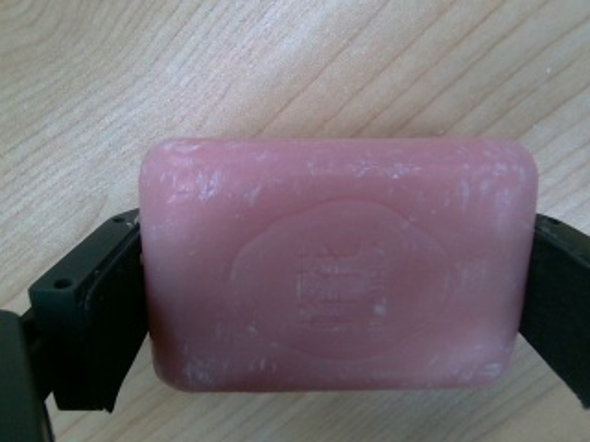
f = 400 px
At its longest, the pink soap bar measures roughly 7 centimeters.
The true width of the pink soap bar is 4 centimeters.
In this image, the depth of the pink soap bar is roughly 7 centimeters.
